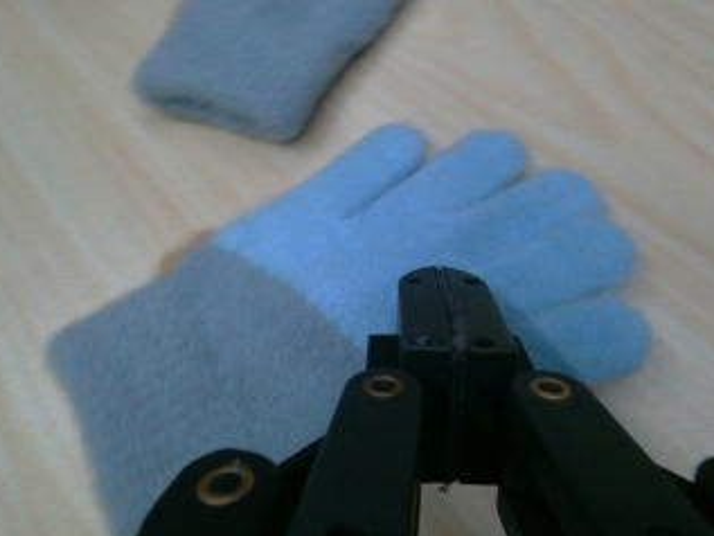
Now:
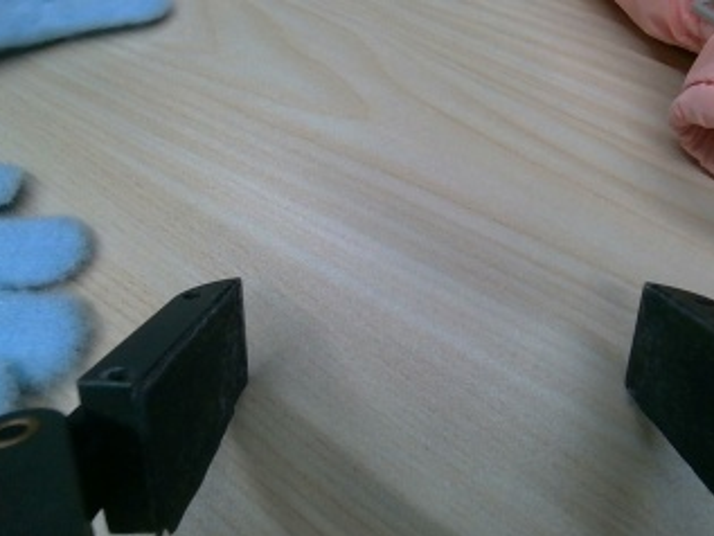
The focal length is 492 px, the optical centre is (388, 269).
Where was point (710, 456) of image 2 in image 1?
on the gripper
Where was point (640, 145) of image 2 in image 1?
out of view
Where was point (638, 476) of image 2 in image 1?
out of view
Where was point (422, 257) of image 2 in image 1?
[658, 299]
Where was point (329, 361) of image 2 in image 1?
hidden
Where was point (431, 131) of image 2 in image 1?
[677, 163]
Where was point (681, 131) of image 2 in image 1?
out of view
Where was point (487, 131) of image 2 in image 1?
out of view
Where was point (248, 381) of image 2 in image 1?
hidden
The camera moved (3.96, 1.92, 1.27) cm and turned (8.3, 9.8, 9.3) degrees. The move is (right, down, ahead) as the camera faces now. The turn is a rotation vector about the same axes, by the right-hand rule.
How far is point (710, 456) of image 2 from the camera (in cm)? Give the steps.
In image 1: it moves with the camera, so can't triangulate
Depth ≈ 6.9 cm
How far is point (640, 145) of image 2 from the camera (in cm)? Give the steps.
In image 1: out of view, so can't triangulate
Depth ≈ 13.4 cm
